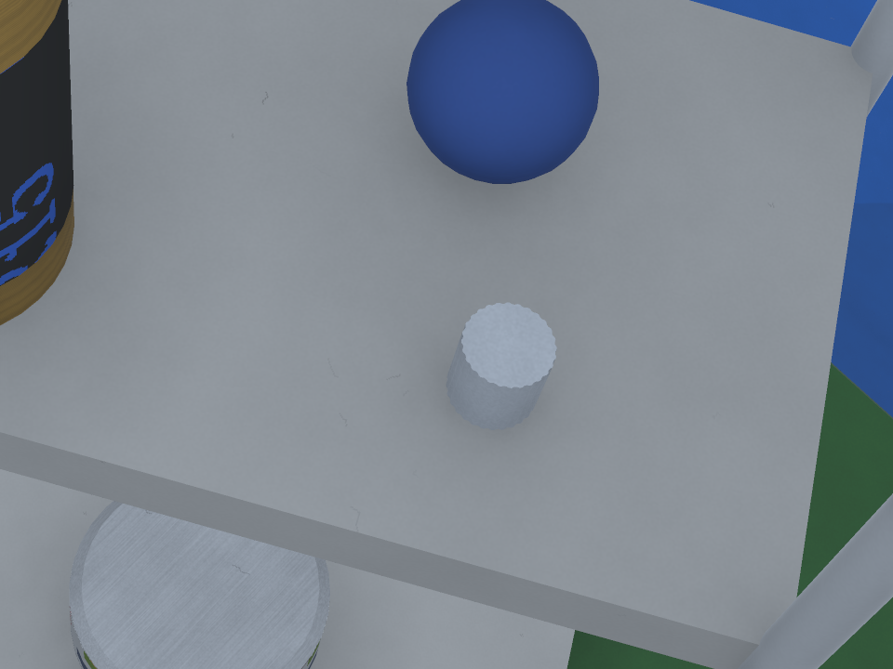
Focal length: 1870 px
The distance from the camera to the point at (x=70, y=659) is 0.626 m.
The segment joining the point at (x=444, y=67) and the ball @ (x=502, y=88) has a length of 0.013 m.
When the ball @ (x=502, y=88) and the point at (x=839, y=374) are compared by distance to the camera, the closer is the ball @ (x=502, y=88).
